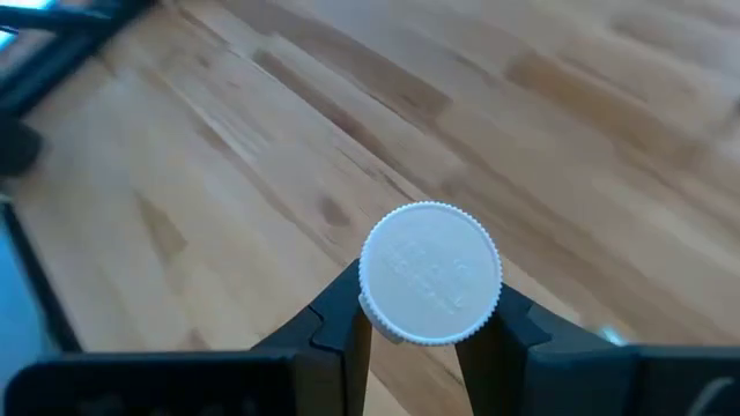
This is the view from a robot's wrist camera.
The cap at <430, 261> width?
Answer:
Just about 1.0 inches.
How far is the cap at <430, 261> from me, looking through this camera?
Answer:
I'd estimate 2.6 inches.
